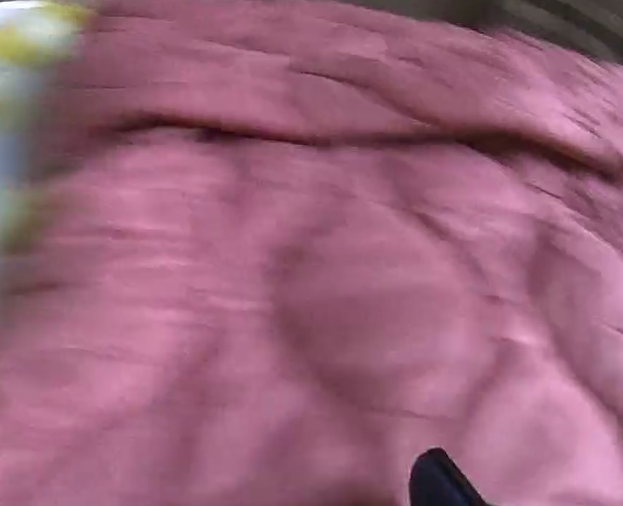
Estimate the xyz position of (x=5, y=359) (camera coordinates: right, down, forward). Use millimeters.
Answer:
(-78, 27, 118)

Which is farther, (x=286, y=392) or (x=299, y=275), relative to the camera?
(x=299, y=275)

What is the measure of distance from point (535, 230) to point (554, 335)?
5.9cm

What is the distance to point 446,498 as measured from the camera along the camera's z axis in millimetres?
94

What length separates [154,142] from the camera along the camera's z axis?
0.200m

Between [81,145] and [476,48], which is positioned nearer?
[81,145]

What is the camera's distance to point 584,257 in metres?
0.198

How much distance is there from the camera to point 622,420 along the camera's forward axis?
0.450ft

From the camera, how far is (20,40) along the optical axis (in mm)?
379

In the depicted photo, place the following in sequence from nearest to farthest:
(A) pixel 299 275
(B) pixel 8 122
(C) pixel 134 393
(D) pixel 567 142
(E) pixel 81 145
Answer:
(C) pixel 134 393 < (A) pixel 299 275 < (E) pixel 81 145 < (D) pixel 567 142 < (B) pixel 8 122

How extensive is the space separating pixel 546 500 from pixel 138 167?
169mm

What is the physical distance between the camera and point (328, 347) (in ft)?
0.463

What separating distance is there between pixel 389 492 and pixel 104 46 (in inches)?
9.81

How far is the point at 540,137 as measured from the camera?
0.238 m

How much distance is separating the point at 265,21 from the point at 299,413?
0.737 ft

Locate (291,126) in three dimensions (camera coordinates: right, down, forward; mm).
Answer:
(-7, -55, 225)

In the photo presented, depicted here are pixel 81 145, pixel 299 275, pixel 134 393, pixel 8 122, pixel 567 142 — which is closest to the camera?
pixel 134 393

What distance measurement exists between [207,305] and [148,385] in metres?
0.030

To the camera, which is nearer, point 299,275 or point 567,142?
point 299,275

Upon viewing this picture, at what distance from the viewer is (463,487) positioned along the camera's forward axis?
0.093 meters

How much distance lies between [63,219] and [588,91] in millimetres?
292

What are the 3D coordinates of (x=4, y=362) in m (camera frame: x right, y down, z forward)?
(-0.078, 0.027, 0.117)

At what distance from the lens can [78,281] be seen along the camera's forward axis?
0.141m
